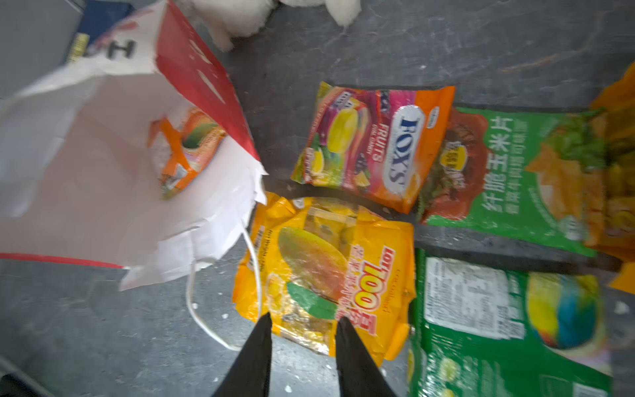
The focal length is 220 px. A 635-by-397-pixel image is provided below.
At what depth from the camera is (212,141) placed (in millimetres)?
303

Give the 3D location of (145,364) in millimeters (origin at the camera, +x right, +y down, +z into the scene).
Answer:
(-226, 222, 317)

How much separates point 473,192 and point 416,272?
9.2 cm

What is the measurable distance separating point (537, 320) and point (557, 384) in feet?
0.149

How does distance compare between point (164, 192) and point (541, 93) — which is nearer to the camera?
point (541, 93)

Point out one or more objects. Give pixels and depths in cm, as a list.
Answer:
- green tea packet [481, 309]: 19.6 cm
- yellow mango packet [326, 275]: 20.9 cm
- green chip packet [515, 179]: 20.7 cm
- pink-orange candy packet [371, 147]: 25.1 cm

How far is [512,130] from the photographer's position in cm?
21.4

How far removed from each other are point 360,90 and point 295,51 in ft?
0.446

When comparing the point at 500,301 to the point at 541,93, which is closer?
the point at 500,301

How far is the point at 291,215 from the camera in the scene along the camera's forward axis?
24.0cm

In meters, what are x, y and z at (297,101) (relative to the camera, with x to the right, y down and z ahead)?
(-0.010, -0.133, 0.323)

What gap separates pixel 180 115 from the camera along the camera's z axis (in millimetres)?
326

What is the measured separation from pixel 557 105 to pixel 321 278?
29.9 cm

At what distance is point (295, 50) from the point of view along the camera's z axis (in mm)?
339

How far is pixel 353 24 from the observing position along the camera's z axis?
0.319 m

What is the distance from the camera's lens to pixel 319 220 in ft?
0.731

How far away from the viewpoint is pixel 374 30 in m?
0.308

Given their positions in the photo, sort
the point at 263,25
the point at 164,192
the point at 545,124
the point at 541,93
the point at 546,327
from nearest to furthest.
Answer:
1. the point at 546,327
2. the point at 545,124
3. the point at 541,93
4. the point at 164,192
5. the point at 263,25
